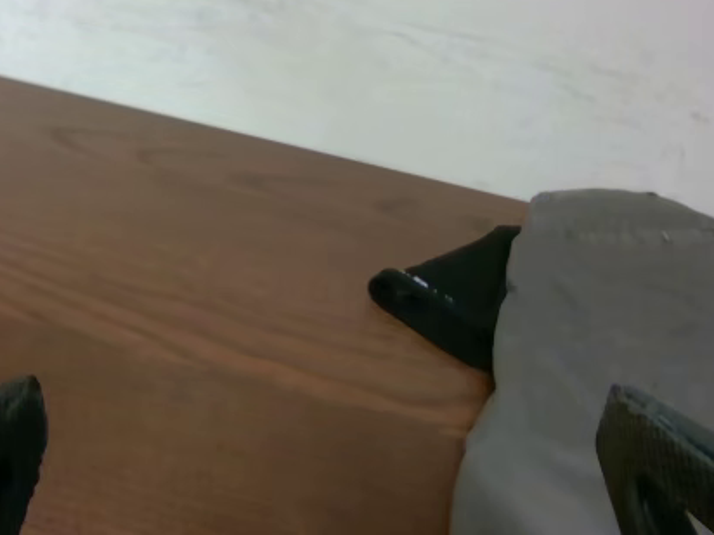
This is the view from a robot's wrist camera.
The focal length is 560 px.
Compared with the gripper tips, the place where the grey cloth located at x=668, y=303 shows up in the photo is higher.
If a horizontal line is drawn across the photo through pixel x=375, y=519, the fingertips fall above it.
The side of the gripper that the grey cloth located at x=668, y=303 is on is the right.
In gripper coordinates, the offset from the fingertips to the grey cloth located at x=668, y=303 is 23.1 cm right, 13.5 cm down and 24.8 cm forward.
